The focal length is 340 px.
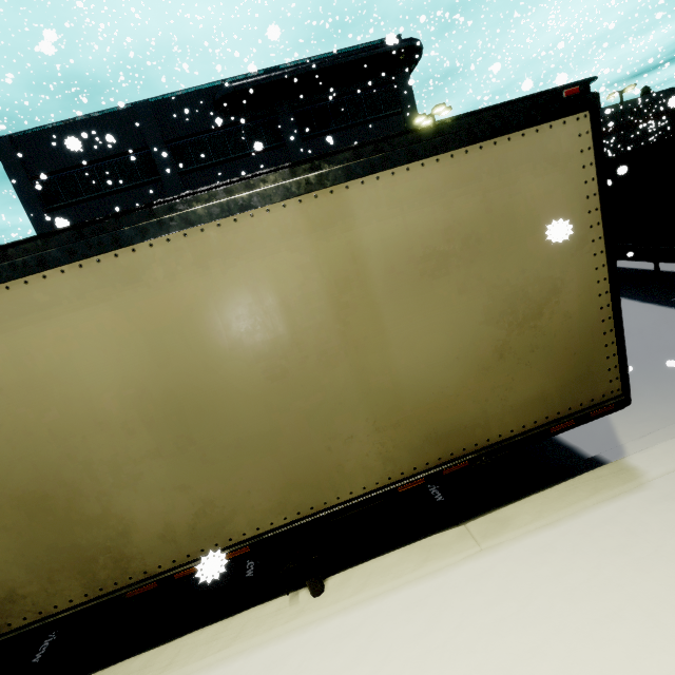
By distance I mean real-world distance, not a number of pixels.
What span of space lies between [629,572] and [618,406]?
1.36 meters

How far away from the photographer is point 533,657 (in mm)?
2396

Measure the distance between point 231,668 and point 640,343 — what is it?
8.28 m

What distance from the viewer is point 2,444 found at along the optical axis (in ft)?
7.95

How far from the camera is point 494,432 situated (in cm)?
306

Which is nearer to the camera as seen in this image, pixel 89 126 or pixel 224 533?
pixel 224 533

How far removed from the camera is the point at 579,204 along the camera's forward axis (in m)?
2.78

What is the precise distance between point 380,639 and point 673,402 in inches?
201

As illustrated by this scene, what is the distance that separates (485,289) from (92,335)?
118 inches

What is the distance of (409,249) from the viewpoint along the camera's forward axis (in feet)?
8.63

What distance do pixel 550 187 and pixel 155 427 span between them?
11.9ft

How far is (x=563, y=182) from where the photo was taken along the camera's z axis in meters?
2.73

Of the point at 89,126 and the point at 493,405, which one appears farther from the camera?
the point at 89,126

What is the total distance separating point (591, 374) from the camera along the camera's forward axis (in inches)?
122

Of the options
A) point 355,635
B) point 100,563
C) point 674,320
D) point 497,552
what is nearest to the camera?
point 100,563

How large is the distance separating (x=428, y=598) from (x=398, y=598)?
273mm

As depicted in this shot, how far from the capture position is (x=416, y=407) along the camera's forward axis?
2.89 meters

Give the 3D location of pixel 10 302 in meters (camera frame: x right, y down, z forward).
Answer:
(-2.20, -0.24, 2.27)

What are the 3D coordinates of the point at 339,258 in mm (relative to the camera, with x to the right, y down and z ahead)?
(12, -595, 2557)

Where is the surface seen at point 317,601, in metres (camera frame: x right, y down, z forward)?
(-0.19, 2.53, 3.23)

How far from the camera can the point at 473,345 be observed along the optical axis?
9.40ft

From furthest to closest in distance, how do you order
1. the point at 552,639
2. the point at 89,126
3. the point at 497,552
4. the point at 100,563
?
the point at 89,126 > the point at 497,552 > the point at 100,563 > the point at 552,639

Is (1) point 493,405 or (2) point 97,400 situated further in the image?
(1) point 493,405
